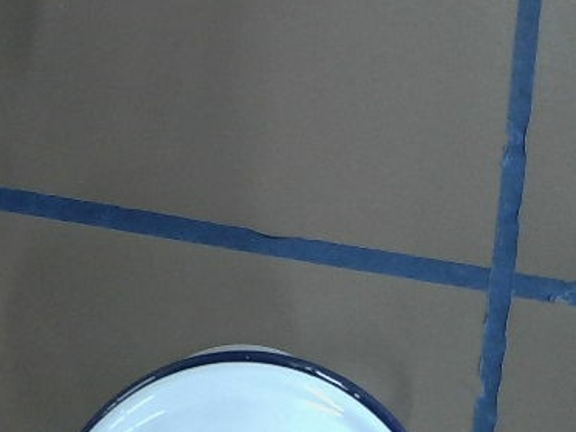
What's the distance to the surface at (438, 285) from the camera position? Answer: 29.8 centimeters.
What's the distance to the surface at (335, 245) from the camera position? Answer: 29.7 centimeters.
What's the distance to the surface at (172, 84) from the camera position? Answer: 29.9 centimeters.
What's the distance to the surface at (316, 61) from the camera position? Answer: 30.3 centimeters.
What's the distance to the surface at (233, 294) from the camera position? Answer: 29.3 centimeters.
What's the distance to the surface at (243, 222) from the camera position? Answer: 29.6 centimeters.
